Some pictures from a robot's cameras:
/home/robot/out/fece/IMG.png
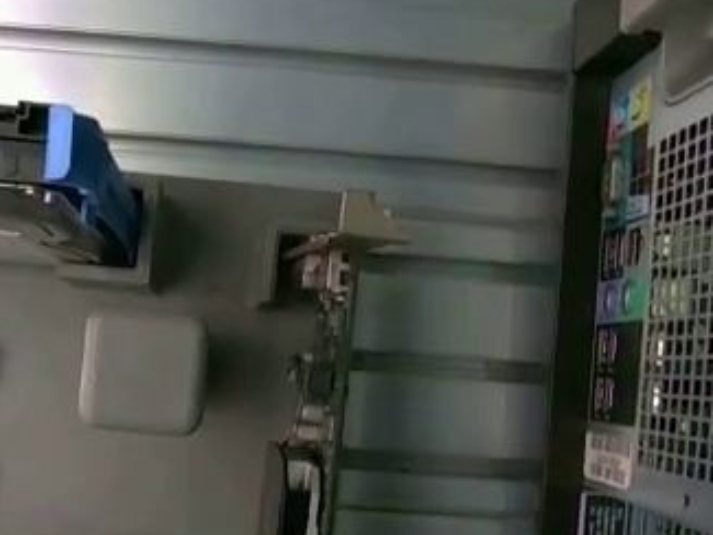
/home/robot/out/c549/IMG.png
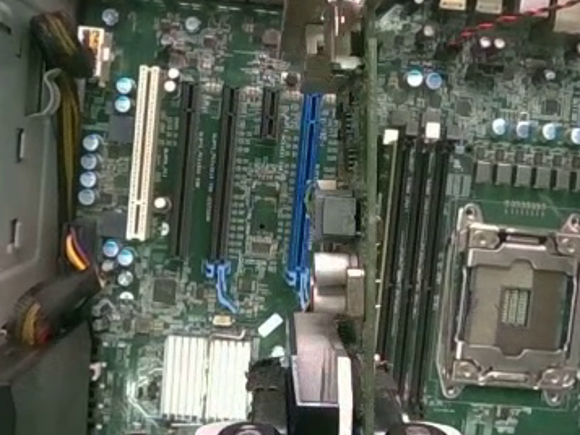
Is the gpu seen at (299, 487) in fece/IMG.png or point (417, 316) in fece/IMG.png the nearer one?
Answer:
The gpu seen at (299, 487) in fece/IMG.png is in front.
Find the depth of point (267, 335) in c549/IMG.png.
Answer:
The camera is 0.333 m from point (267, 335) in c549/IMG.png.
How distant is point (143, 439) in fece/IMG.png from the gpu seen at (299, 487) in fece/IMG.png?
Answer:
Estimated: 0.092 m.
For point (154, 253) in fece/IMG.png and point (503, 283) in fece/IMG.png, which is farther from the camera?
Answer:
It would be point (503, 283) in fece/IMG.png.
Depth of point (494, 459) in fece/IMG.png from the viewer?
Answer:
About 0.352 m.
